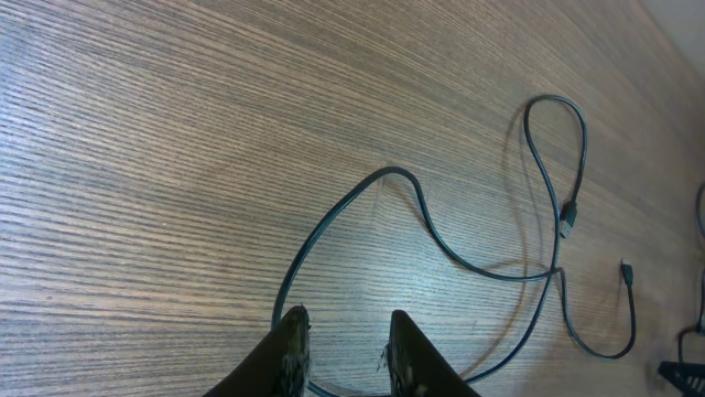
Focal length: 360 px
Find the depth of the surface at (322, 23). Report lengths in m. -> about 0.191 meters
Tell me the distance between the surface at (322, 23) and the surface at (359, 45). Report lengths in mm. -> about 25 millimeters
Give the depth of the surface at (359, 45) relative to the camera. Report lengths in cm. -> about 20.3 centimeters
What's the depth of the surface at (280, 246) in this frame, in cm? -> about 17.7 centimeters
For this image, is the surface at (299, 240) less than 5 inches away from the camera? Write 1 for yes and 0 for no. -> 0
